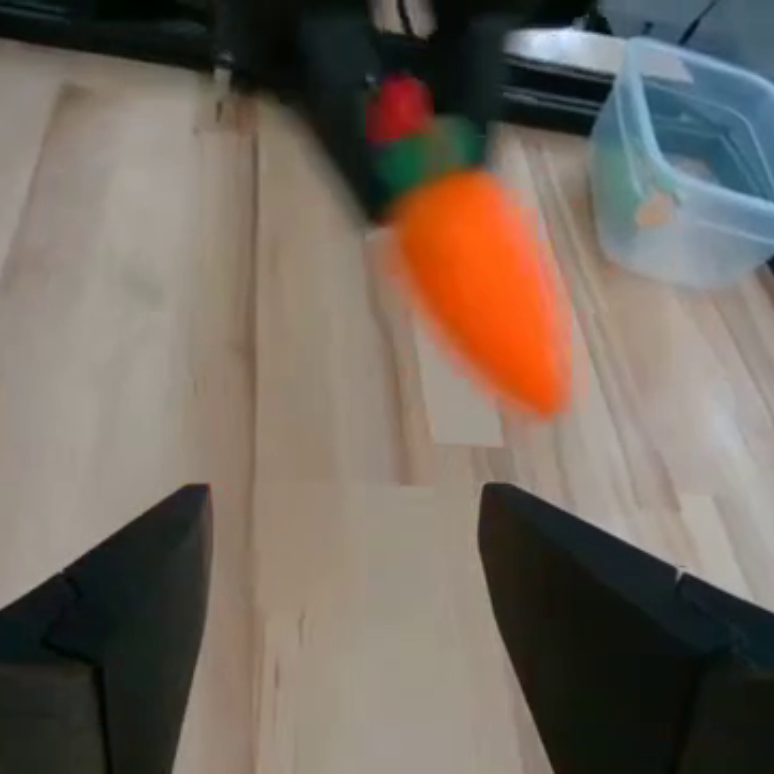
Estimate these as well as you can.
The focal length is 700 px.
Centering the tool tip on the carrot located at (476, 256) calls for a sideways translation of 3.5 cm right.
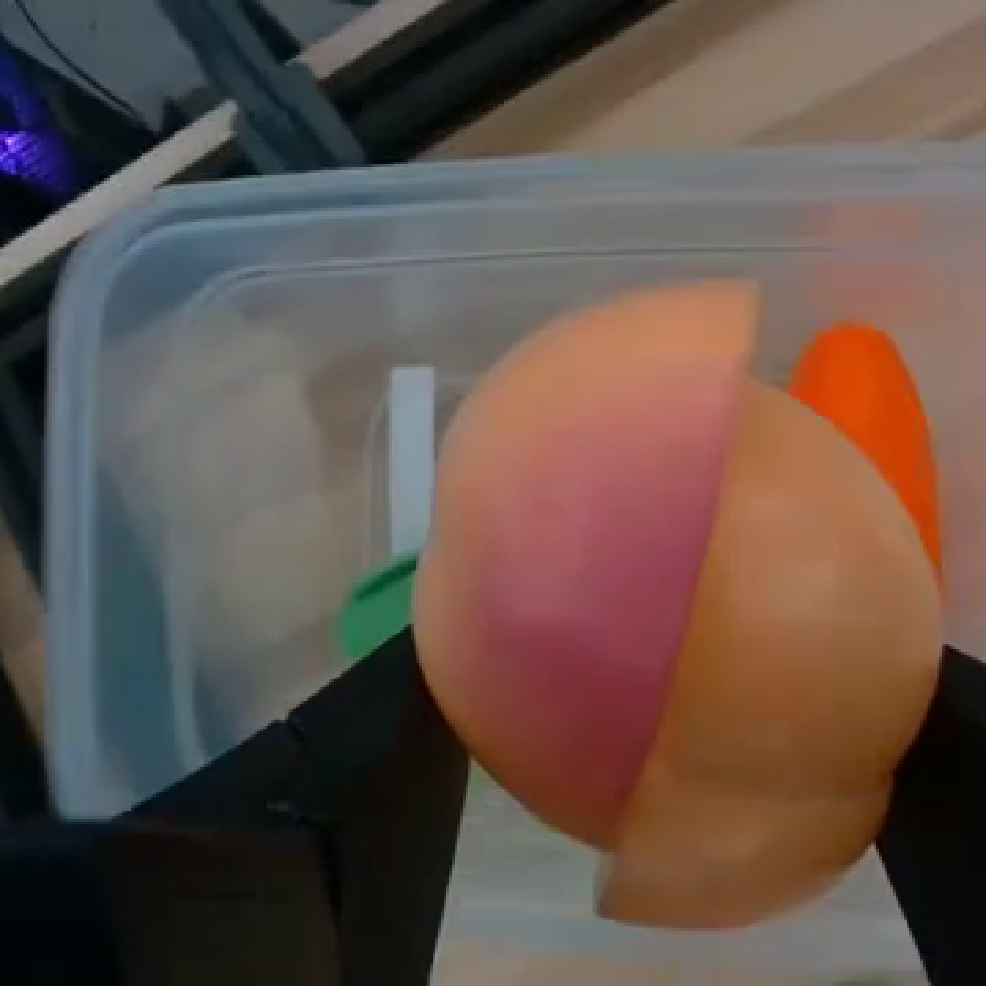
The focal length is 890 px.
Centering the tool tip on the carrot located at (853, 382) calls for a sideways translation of 4.8 cm right.
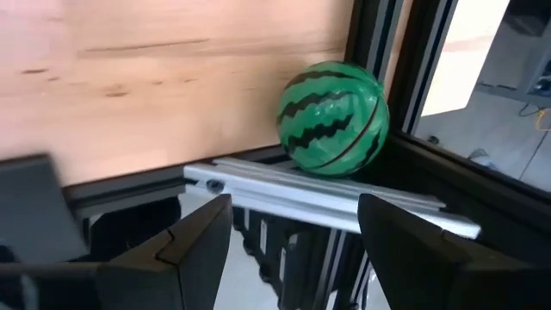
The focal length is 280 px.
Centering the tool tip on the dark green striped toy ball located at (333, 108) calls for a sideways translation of 1.7 cm right.
